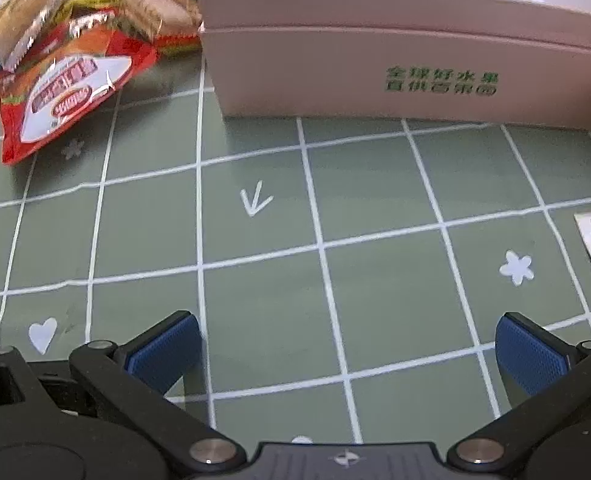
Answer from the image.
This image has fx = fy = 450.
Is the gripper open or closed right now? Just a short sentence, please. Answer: The gripper is open, with its two fingers far apart.
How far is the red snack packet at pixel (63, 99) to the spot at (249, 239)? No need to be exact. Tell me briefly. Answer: Roughly 126 millimeters.
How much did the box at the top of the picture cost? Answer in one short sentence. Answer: I can't tell from the photo what the box cost.
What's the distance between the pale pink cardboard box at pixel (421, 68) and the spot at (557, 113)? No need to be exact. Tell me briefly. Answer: Roughly 72 millimeters.
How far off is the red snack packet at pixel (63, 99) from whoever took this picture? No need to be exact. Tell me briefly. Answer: About 201 millimeters from the camera.
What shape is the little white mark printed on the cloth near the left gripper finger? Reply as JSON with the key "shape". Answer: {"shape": "heart"}
